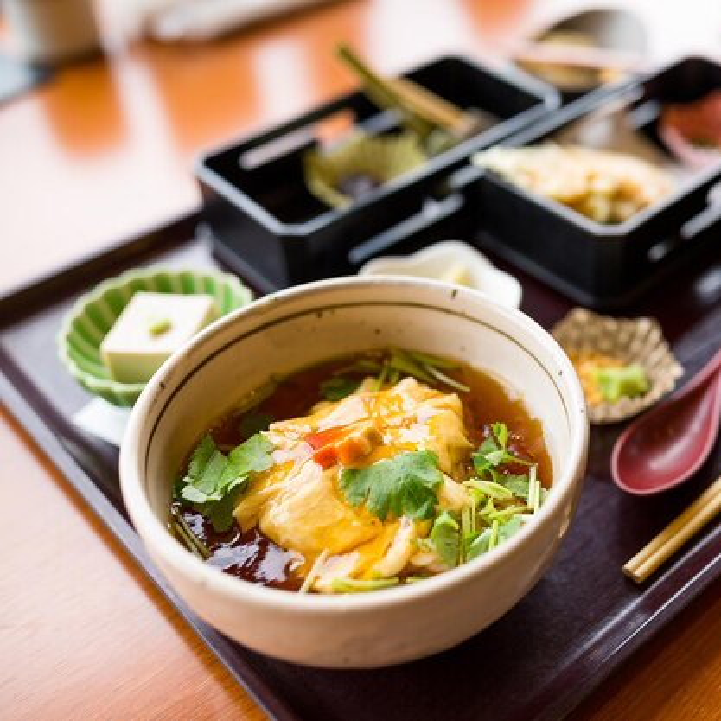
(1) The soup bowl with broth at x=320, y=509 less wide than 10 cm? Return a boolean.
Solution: false
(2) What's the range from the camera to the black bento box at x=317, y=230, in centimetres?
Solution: roughly 62.7 cm
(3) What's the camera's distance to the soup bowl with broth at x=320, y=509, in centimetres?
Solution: roughly 49.9 cm
